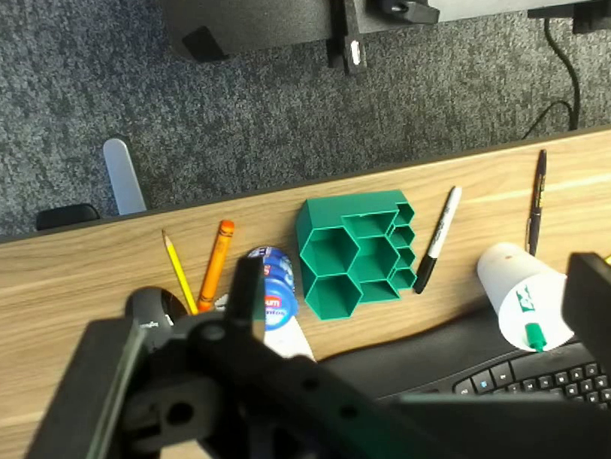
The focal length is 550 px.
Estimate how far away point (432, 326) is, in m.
0.69
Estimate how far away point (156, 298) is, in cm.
62.3
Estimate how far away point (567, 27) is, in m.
1.32
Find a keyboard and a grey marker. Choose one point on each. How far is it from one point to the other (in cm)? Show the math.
Keyboard: at (415, 357), depth ≈ 66.3 cm
Grey marker: at (441, 233), depth ≈ 63.7 cm
Gap in the image plane ≈ 15.2 cm
Depth gap = 66.3 - 63.7 = 2.6 cm
Total distance = sqrt(gap in the image plane^2 + depth gap^2) = sqrt(15.2^2 + 2.6^2) = 15.4 cm
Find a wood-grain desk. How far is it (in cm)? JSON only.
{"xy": [24, 285], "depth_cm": 62.7}
